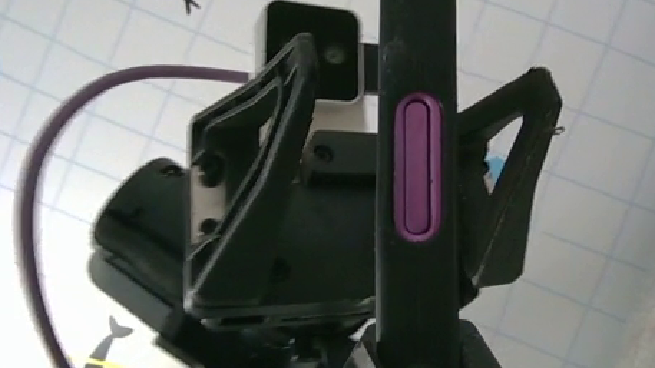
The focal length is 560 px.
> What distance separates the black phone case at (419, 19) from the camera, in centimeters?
About 8.4 cm.
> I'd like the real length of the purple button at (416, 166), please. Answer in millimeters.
About 22 mm.
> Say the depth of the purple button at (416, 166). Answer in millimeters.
About 81 mm.
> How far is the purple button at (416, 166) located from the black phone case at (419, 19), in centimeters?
About 2.2 cm.
